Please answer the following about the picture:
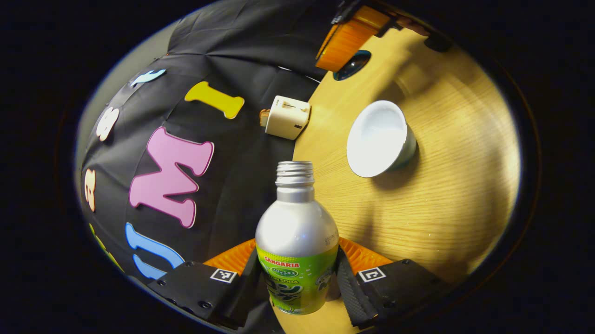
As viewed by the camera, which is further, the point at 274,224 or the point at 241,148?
the point at 241,148

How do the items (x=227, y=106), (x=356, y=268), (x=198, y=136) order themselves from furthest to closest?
(x=227, y=106) > (x=198, y=136) > (x=356, y=268)

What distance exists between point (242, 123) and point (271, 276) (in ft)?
2.145

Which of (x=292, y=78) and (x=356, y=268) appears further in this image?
(x=292, y=78)

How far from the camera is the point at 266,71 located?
716mm

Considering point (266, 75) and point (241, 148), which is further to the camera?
point (266, 75)

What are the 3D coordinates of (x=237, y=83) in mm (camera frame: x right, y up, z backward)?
(-348, 541, -648)

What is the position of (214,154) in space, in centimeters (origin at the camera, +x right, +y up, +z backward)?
(-32.4, 6.5, -49.7)

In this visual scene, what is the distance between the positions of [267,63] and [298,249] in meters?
1.041

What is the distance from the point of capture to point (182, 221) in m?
0.353

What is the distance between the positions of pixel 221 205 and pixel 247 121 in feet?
1.384

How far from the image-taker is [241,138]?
582 mm

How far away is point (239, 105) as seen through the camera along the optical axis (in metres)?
0.616

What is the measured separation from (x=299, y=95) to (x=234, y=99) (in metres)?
0.393

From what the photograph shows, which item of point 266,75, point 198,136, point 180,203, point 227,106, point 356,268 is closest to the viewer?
point 356,268

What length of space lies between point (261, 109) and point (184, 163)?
1.526ft

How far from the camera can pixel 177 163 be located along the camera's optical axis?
1.297 feet

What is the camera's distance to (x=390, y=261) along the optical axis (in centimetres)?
7.4

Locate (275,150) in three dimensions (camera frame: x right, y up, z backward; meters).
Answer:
(-0.110, 0.099, -0.651)

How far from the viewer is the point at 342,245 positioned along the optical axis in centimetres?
11.3

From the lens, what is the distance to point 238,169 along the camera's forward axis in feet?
1.769

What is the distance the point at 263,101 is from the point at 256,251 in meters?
0.788

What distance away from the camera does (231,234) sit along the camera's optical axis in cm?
43.9
